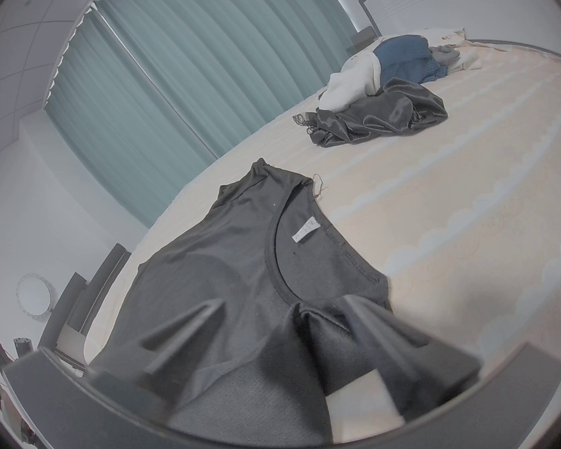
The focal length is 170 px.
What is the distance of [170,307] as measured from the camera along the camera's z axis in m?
0.232

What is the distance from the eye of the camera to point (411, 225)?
120 millimetres

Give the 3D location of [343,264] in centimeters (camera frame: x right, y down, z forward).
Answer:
(5.1, 3.2, 13.4)

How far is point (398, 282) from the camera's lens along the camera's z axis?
0.102m

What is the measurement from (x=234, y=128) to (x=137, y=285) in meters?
1.454

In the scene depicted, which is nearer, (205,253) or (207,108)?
(205,253)

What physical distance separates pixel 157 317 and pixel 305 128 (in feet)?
1.832

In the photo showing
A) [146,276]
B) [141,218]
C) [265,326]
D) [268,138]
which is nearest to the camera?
[265,326]

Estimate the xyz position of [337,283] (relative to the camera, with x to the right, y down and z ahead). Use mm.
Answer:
(43, 45, 126)

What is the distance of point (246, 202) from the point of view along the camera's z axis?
309 mm

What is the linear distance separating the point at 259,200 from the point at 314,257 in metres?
0.165

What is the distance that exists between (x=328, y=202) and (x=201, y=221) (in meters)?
0.310

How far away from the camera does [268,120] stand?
1371mm

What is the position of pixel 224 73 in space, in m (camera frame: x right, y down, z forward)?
(-0.467, -1.229, 1.086)

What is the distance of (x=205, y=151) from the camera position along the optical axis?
60.58 inches

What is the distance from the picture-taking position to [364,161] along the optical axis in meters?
0.207

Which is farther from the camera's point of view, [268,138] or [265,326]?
[268,138]

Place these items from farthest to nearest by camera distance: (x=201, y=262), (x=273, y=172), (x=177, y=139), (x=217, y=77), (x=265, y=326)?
(x=177, y=139) > (x=217, y=77) > (x=273, y=172) > (x=201, y=262) > (x=265, y=326)

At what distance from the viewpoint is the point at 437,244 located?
98 millimetres

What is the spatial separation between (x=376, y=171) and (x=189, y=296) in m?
0.294

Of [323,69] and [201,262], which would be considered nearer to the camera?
[201,262]

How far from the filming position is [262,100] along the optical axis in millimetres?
1259

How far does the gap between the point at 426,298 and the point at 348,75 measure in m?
0.367
